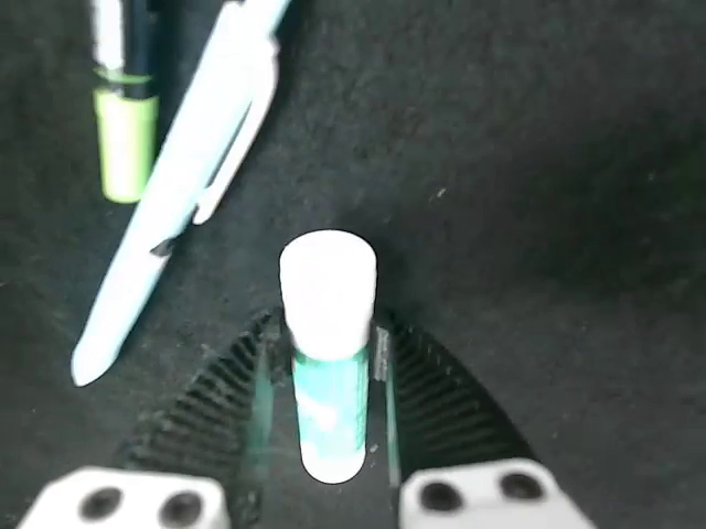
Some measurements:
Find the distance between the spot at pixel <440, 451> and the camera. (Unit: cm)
Its depth is about 8.6 cm.

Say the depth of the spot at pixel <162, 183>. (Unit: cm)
I'd say 10.8 cm.

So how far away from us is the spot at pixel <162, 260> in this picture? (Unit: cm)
12.3 cm.

